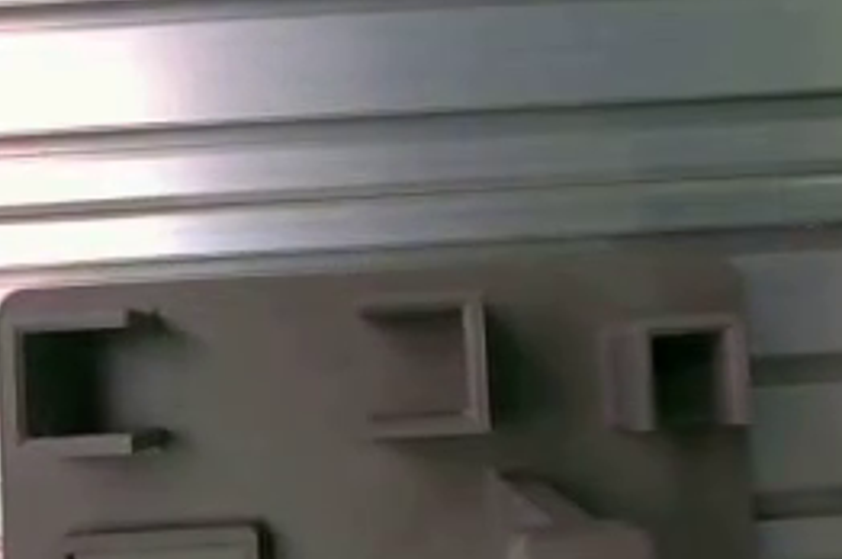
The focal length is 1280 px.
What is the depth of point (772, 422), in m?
0.381
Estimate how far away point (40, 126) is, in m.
0.383
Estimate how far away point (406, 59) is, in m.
0.386
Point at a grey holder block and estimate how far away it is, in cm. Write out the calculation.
Location: (676, 374)
Edge pixels: (607, 377), (748, 370)
Span in pixels = √((748 − 607)² + (377 − 370)²) = 141 px
Real span ≈ 3.9 cm
Distance from the camera = focal length × real span ÷ span in pixels = 1280 × 3.9 ÷ 141 = 35.4 cm
